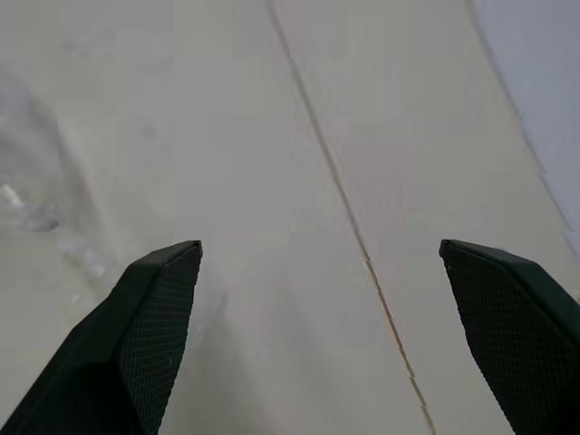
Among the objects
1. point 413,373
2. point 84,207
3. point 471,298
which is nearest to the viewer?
point 471,298

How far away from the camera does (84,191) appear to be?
192 mm

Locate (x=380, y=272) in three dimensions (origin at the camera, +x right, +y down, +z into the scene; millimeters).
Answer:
(76, 45, 285)

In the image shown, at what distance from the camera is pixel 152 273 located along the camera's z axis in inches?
2.85

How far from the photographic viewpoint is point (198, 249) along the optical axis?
9.8 centimetres

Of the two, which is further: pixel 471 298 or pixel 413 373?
pixel 413 373

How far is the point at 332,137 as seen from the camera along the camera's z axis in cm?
30.5

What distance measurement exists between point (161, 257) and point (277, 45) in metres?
0.272

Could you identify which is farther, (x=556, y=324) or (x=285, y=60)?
(x=285, y=60)

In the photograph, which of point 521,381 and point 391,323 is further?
point 391,323

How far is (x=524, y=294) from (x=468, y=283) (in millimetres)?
19

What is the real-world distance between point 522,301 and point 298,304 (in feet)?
0.598

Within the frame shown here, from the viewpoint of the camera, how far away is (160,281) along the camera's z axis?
2.83 inches

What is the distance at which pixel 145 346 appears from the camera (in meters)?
0.065

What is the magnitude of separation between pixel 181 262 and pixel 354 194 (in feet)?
0.758

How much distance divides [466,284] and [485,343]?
0.014 metres

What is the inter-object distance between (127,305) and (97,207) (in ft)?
0.481

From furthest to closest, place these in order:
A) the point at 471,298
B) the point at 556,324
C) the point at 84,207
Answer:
the point at 84,207 → the point at 471,298 → the point at 556,324

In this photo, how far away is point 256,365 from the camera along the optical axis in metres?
0.212

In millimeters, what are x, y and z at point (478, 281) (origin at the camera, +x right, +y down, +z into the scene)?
(44, 15, 82)

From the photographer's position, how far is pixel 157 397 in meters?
0.068

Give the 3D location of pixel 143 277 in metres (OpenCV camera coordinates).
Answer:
(-0.028, 0.013, 0.072)

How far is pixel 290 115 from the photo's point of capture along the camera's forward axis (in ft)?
0.945
